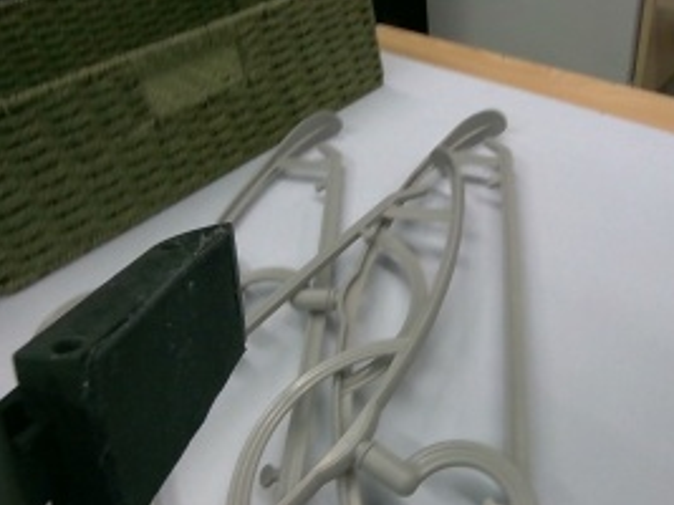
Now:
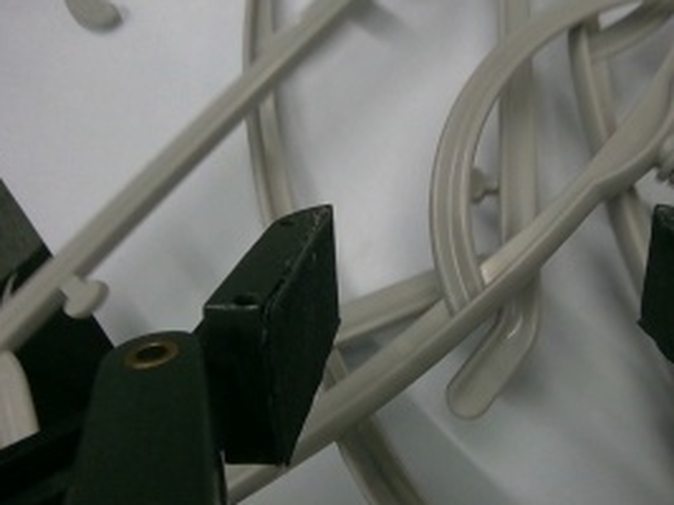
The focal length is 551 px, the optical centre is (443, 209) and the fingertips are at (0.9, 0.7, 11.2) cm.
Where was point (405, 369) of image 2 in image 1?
out of view
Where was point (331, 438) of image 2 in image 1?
out of view
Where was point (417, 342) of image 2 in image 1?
out of view
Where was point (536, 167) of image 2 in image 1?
[307, 462]
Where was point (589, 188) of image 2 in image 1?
[314, 474]
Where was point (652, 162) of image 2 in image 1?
[352, 457]
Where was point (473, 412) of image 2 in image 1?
out of view
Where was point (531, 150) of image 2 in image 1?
[302, 451]
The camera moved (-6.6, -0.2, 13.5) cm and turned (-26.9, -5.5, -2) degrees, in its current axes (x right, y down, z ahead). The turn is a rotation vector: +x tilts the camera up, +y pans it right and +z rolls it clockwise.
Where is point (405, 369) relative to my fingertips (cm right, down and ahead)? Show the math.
Same point in image 1: out of view, so can't triangulate
Depth by eye ≈ 12.6 cm
Right of the camera = (x - centre x) * depth / focal length = (405 - 443) * 12.6 / 551 = -0.9 cm
Down from the camera = (y - centre y) * depth / focal length = (369 - 209) * 12.6 / 551 = 3.7 cm
From the fingertips = (right, down, depth) - fingertips = (-0.9, 3.7, 12.6) - (0.9, 0.7, 11.2) = (-1.8, 3.0, 1.4) cm
Between the fingers? no
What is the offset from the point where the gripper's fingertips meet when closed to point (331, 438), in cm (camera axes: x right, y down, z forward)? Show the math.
Same point in image 1: out of view, so can't triangulate
Depth by eye ≈ 12.7 cm
Right of the camera = (x - centre x) * depth / focal length = (331 - 443) * 12.7 / 551 = -2.6 cm
Down from the camera = (y - centre y) * depth / focal length = (438 - 209) * 12.7 / 551 = 5.3 cm
From the fingertips = (right, down, depth) - fingertips = (-2.6, 5.3, 12.7) - (0.9, 0.7, 11.2) = (-3.5, 4.6, 1.5) cm
Between the fingers? no
